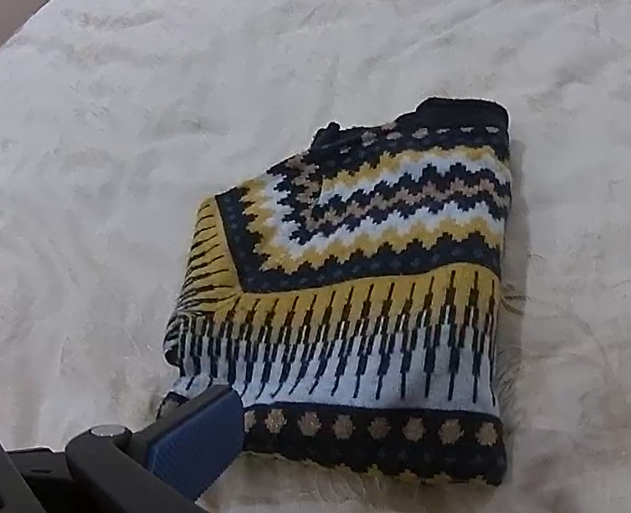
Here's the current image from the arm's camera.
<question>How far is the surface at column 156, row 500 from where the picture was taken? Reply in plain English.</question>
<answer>The surface at column 156, row 500 lies at roughly 3.0 in from the camera.</answer>
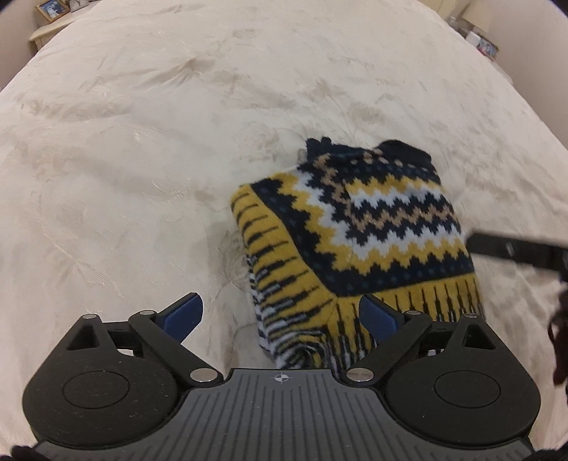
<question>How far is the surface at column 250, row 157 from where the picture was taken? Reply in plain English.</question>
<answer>The surface at column 250, row 157 lies at roughly 9.3 in from the camera.</answer>
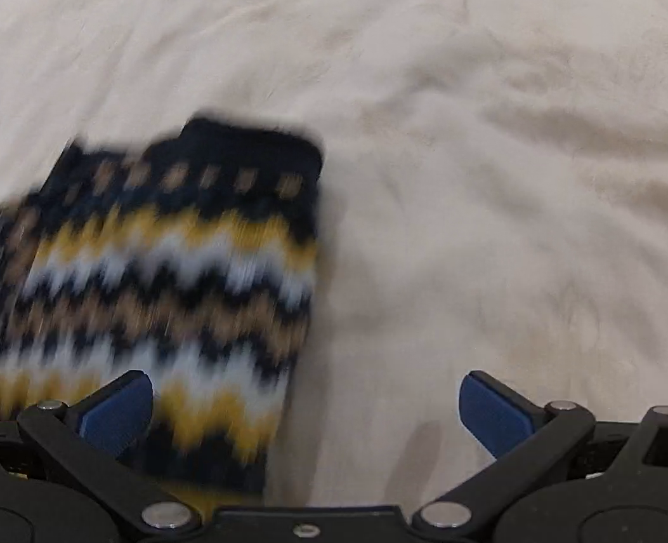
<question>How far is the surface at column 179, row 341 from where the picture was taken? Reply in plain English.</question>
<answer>The surface at column 179, row 341 lies at roughly 6.4 in from the camera.</answer>
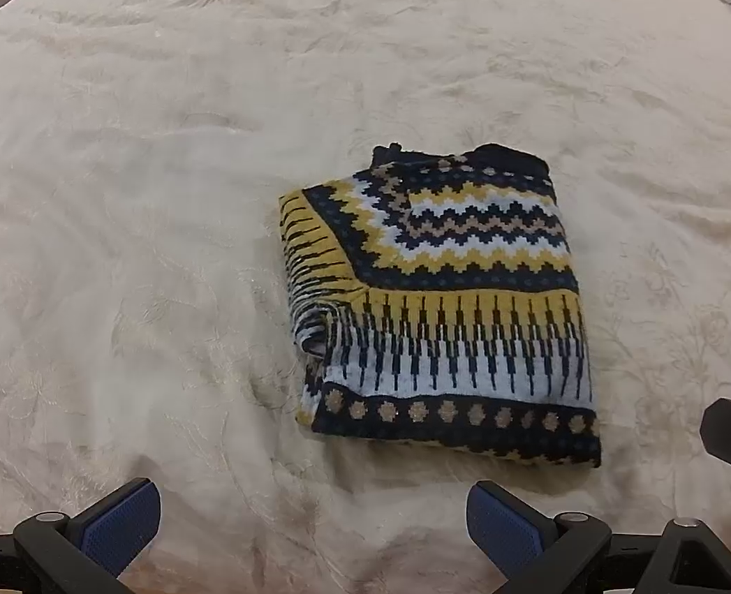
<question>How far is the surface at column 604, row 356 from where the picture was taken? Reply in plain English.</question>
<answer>The surface at column 604, row 356 lies at roughly 13.8 in from the camera.</answer>
